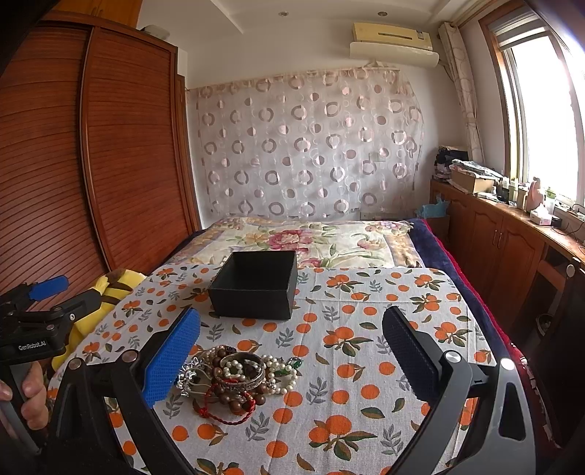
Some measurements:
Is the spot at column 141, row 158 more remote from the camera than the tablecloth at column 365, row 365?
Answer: Yes.
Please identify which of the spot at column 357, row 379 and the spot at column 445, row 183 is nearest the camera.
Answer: spot at column 357, row 379
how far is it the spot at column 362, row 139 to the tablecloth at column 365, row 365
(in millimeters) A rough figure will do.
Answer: 2085
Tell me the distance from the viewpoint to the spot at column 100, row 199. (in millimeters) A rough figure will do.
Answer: 702
